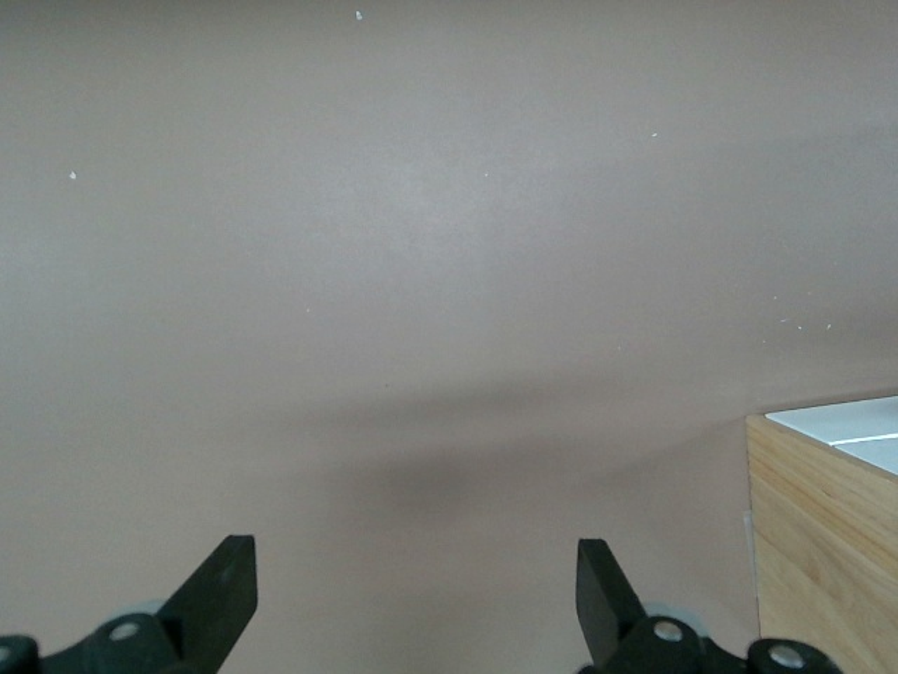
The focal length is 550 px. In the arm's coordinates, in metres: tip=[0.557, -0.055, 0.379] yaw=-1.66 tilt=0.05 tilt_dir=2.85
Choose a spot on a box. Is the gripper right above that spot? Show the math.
Box: at (827, 528)
Where the gripper would land: (447, 349)
Gap right in the image ≈ 0.319 m
Gap up in the image ≈ -0.142 m
Image right, in the arm's axes = (cos(yaw), sin(yaw)) = (cos(-1.66), sin(-1.66)) = (-0.089, -0.996)
Image up, in the arm's axes = (-sin(yaw), cos(yaw)) = (0.996, -0.089)
Move = gap right × image right + gap up × image up = 0.319 × (-0.089, -0.996) + (-0.142) × (0.996, -0.089) = (-0.170, -0.305) m
New position = tip + move = (0.557, -0.055) + (-0.170, -0.305) = (0.387, -0.360) m
Distance to move = √((-0.170)² + (-0.305)²) = 0.349 m
Lined up (within 0.02 m)? 0.349 ≥ 0.02, so no
